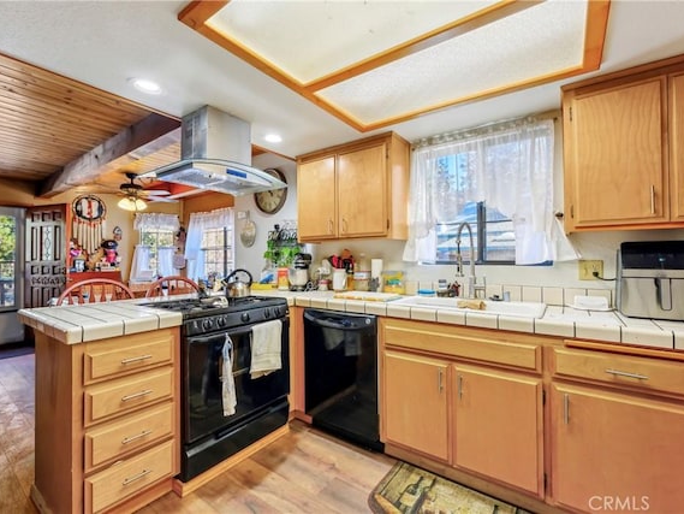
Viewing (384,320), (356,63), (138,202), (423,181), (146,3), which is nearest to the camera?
(146,3)

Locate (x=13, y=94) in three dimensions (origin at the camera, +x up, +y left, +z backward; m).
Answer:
(1.11, 2.24, -2.21)

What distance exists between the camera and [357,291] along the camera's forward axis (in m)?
2.69

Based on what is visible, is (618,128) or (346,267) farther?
(346,267)

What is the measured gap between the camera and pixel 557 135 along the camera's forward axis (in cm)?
204

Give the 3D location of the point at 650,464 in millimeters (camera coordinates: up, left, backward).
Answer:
(-818, -1223, -1273)

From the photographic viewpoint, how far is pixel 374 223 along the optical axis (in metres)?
2.48

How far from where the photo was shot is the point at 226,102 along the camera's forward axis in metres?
1.95

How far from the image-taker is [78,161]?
12.2 ft

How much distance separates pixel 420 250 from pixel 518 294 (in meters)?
0.74

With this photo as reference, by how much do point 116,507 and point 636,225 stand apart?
281 centimetres

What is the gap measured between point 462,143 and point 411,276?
1.06 metres

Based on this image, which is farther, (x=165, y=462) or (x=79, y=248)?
(x=79, y=248)

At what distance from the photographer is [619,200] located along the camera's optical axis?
163 centimetres

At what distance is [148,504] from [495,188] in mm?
2681

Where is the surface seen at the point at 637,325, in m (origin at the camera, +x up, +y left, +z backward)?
(-0.29, -1.25, -1.36)

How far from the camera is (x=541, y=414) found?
1.49m

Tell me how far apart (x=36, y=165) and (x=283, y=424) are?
14.6 feet

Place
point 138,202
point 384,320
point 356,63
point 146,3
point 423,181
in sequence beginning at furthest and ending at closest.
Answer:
point 138,202 → point 423,181 → point 384,320 → point 356,63 → point 146,3

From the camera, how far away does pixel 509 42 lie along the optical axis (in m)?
1.46

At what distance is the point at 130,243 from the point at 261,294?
167 inches

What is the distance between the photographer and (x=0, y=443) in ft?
7.02
